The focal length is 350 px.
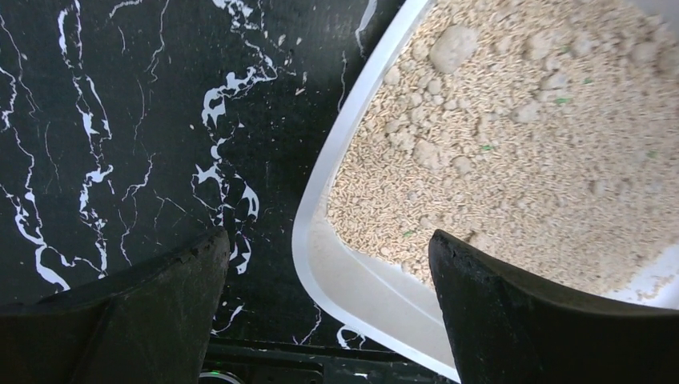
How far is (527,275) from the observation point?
0.094 m

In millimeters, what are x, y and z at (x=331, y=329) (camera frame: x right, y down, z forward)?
(-1, 121, 313)

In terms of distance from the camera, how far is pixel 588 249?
27.8cm

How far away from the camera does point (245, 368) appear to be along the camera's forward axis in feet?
1.059

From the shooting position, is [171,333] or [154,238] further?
[154,238]

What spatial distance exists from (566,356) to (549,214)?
0.238 meters

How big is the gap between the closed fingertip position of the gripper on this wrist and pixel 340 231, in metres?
0.111

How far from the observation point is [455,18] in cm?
21.2

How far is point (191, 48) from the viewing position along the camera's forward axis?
0.231 m

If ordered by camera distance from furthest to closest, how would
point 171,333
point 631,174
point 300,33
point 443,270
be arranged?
1. point 631,174
2. point 300,33
3. point 443,270
4. point 171,333

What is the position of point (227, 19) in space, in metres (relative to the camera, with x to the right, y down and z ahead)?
(-0.069, -0.116, 0.226)

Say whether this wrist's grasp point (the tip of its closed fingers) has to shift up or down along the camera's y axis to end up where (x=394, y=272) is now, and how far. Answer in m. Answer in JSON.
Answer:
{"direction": "down", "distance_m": 0.045}

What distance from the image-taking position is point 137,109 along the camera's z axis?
24.3cm

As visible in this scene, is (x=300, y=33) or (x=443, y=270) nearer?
(x=443, y=270)

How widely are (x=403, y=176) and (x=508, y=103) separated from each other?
0.280ft

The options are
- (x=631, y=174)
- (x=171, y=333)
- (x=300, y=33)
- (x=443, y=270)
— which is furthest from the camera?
(x=631, y=174)

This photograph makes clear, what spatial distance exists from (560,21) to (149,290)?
0.264m

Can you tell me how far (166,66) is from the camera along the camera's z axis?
23.4 centimetres

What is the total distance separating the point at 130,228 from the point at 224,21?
0.571 feet

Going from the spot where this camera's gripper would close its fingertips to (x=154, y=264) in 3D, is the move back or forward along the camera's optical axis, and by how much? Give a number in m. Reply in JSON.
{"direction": "back", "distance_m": 0.048}

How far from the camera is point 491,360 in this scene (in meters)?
0.090

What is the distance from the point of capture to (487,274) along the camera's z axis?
9.3cm

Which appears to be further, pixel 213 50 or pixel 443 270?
pixel 213 50

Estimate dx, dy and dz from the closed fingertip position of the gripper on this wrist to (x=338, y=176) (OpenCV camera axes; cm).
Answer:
(0.6, -3.1, 9.6)

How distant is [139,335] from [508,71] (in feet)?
0.802

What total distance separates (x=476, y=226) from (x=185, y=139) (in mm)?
229

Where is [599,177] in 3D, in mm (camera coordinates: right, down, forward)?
(196, -14, 252)
